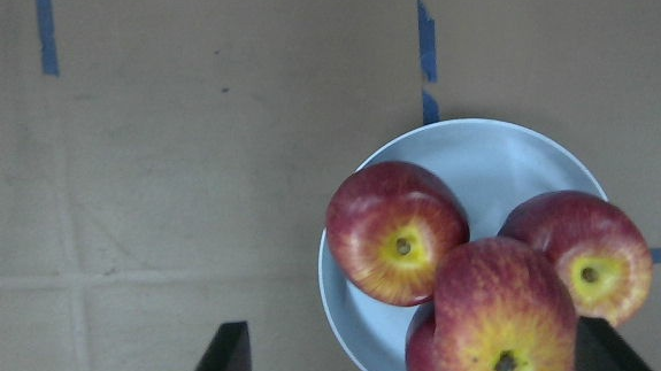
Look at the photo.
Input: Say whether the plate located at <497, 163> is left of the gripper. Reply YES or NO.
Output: NO.
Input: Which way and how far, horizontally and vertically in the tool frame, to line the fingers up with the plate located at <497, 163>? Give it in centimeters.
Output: 6.6 centimeters right, 2.4 centimeters up.
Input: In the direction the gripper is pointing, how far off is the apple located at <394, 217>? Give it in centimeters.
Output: 10.7 centimeters.
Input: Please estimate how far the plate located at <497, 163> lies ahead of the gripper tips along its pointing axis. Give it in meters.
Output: 0.175 meters.
